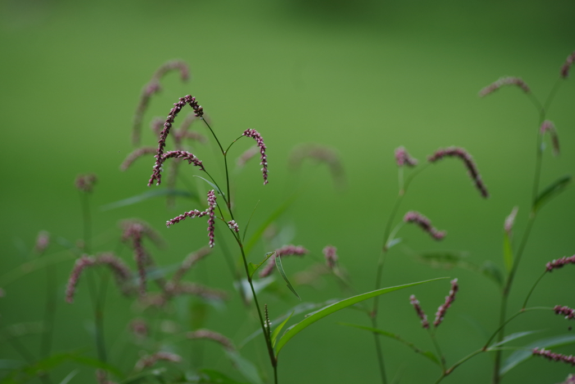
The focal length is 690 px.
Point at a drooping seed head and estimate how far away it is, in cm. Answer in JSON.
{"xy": [465, 162], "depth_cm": 44.5}
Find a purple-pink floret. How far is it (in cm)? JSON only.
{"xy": [166, 133], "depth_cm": 32.3}
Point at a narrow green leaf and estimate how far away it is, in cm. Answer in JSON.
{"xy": [339, 307], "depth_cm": 36.2}
